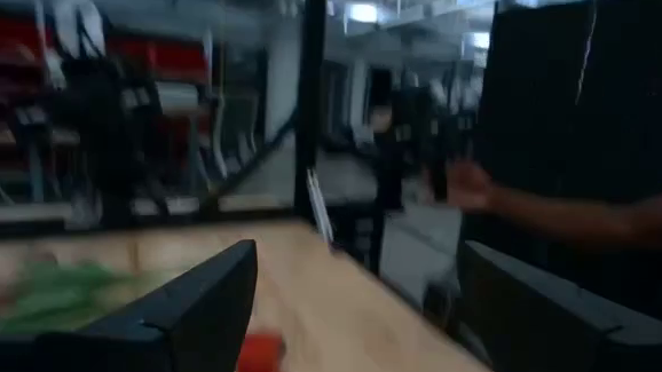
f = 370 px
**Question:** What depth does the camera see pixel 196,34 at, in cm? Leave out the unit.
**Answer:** 401.6

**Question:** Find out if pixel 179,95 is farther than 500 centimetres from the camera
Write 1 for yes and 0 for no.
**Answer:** 0

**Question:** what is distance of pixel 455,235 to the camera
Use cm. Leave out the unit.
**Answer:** 330.6

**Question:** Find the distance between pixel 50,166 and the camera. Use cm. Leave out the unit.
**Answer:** 279.6

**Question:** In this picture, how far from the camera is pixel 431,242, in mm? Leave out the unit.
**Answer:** 3070

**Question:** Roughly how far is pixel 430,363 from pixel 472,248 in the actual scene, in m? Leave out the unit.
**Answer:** 0.348

